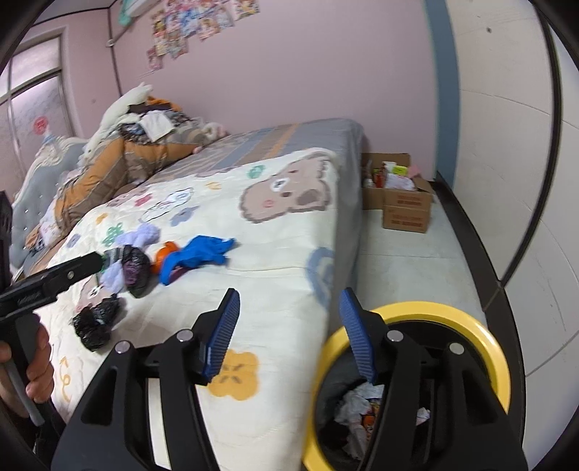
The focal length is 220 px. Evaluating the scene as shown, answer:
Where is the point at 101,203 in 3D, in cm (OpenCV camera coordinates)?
(-115.4, -19.1, 98.3)

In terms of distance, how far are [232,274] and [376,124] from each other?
151.7cm

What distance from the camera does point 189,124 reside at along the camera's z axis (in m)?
1.343

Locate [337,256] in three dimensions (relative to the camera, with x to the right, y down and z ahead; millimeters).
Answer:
(76, 35, 360)

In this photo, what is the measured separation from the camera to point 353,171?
2.892 feet

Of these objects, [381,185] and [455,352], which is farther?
[381,185]

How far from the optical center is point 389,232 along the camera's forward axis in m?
1.204

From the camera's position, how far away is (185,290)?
0.289 meters

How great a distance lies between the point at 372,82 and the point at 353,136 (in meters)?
0.529

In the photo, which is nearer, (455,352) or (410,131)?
(455,352)

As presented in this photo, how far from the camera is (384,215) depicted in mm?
1200

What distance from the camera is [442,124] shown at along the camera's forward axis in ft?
3.605

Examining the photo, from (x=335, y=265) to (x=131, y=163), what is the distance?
1.391 m

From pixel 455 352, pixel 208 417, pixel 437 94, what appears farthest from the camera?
pixel 437 94

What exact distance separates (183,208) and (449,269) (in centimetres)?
116.4

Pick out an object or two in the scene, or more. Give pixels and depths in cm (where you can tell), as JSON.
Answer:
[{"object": "black bag", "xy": [133, 268], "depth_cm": 28.2}, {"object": "blue crumpled glove", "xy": [195, 253], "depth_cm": 30.4}, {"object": "yellow-rimmed bin", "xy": [485, 344]}]

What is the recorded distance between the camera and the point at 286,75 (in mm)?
1299

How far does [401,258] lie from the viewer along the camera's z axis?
1034 mm
